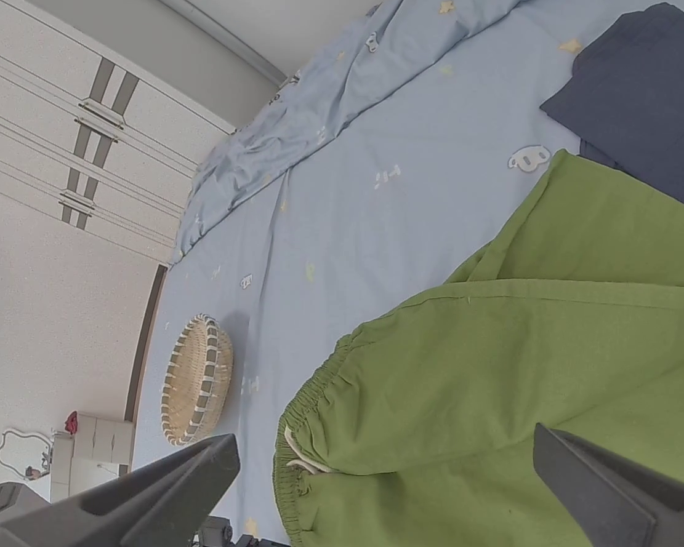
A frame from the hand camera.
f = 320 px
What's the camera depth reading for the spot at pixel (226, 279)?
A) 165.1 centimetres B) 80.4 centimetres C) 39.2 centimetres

B) 80.4 centimetres

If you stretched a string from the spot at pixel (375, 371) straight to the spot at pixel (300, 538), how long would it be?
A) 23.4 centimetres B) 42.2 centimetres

A) 23.4 centimetres

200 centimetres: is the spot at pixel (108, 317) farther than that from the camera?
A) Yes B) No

A) Yes

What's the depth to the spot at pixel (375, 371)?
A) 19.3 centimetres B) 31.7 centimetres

B) 31.7 centimetres

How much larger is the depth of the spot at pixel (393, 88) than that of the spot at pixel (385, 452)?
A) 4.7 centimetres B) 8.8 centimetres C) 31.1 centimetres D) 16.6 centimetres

C) 31.1 centimetres

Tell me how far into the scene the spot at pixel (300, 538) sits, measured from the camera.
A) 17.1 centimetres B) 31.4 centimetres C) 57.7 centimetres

B) 31.4 centimetres

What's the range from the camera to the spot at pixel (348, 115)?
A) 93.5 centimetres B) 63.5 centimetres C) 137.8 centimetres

B) 63.5 centimetres

